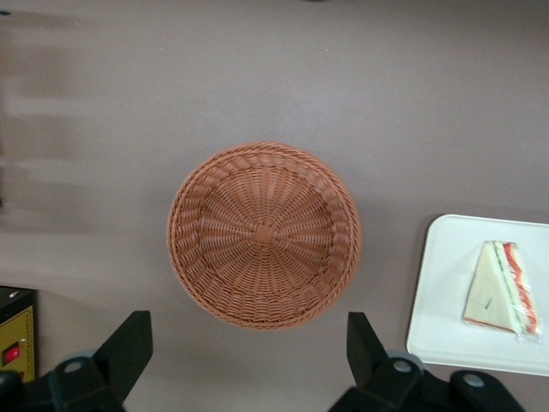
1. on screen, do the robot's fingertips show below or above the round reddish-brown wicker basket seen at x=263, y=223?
below
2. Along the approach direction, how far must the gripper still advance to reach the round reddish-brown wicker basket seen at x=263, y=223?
37.3 centimeters
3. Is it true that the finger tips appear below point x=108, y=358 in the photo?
no
